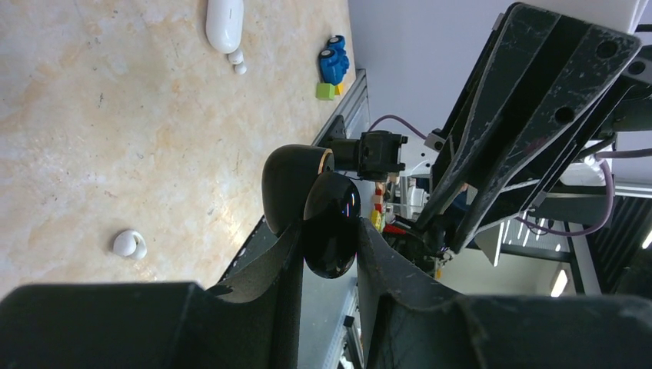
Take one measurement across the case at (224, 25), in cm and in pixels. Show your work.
Physical size: about 3.6 cm
Edge pixels: (205, 24), (242, 27)
Size in the image = sqrt((242 - 205)^2 + (27 - 24)^2) = 37 px
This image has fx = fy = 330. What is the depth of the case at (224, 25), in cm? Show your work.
Distance from the camera = focal length * physical size / size in the image = 330 * 3.6 / 37 = 32.1 cm
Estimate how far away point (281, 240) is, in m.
0.118
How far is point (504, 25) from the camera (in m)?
0.166
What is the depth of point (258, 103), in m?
0.426
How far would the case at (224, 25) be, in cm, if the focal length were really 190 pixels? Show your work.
Distance from the camera = focal length * physical size / size in the image = 190 * 3.6 / 37 = 18.5 cm
